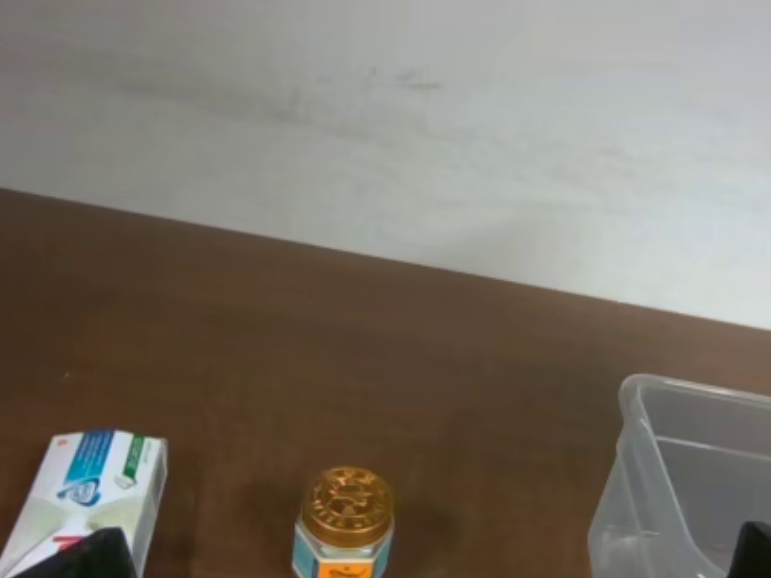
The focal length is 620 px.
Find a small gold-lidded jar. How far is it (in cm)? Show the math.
Location: (346, 518)
Edge pixels: (295, 530), (391, 538)
Apparent span = sqrt((391 - 295)^2 + (538 - 530)^2) = 96 px
Actual span: about 4.1 cm
Distance = focal length * actual span / apparent span = 620 * 4.1 / 96 = 26.5 cm
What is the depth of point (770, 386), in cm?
53.6
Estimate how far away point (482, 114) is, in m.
0.554
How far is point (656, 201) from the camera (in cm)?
58.6
